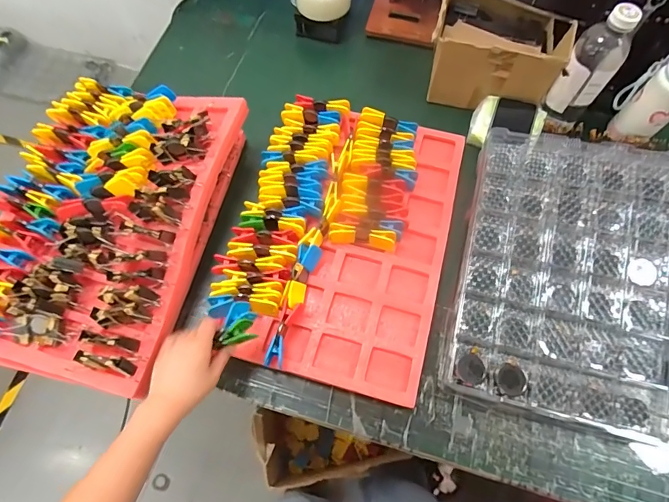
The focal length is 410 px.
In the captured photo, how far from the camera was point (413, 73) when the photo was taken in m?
0.913

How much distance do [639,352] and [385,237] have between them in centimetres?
40.7

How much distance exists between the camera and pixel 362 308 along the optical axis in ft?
2.150

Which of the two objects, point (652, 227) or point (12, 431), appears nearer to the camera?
point (652, 227)

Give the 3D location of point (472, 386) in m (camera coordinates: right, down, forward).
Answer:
(0.200, 0.197, 0.592)

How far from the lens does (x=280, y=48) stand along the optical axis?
92.0 cm

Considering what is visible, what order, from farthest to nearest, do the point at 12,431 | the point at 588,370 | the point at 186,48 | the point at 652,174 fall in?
the point at 12,431, the point at 186,48, the point at 652,174, the point at 588,370

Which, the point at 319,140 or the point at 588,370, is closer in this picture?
the point at 588,370

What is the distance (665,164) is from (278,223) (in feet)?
2.075

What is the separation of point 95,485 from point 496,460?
506mm

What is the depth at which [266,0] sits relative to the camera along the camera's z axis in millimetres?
939

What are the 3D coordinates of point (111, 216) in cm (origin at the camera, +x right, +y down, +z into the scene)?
(-34.7, -5.3, 63.4)

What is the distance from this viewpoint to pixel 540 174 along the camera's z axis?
2.236ft

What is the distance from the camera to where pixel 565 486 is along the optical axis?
0.571 meters

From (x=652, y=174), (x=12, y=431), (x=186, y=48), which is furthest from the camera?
(x=12, y=431)

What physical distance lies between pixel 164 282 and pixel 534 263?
0.570 meters

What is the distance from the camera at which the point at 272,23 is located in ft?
3.045

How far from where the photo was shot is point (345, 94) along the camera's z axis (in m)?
0.933

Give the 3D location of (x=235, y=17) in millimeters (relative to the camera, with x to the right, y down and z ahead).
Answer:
(-224, -527, 921)

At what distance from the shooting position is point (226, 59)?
89.3 cm

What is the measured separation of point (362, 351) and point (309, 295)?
125mm

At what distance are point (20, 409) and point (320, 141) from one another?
1382 millimetres
